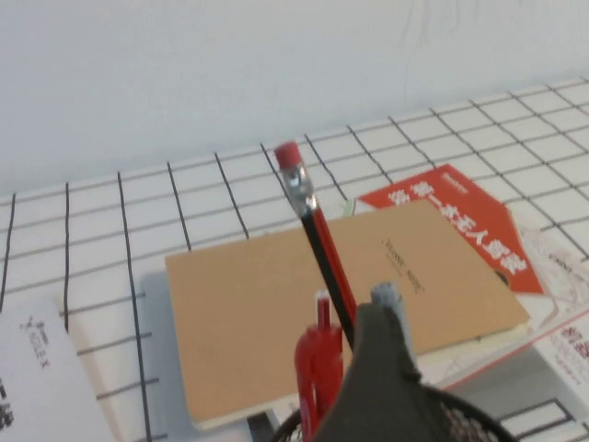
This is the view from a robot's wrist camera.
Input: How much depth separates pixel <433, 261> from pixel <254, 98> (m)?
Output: 0.181 m
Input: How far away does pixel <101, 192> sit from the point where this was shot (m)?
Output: 0.558 m
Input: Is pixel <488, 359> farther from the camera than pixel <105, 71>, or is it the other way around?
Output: Pixel <105, 71>
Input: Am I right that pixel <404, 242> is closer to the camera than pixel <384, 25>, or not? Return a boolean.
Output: True
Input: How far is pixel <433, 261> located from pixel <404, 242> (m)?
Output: 0.028 m
